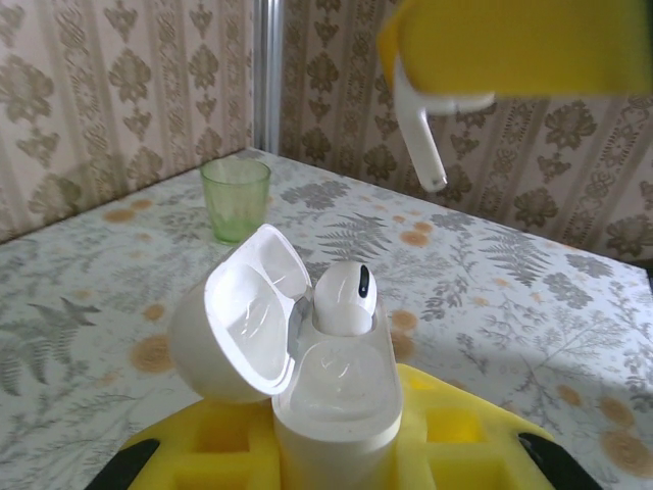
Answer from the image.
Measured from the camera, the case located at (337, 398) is 2.5 inches away.
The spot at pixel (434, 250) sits 21.6 inches from the camera.
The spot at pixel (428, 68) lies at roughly 3.0 inches from the camera.
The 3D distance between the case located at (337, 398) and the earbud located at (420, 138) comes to 2.3 inches.
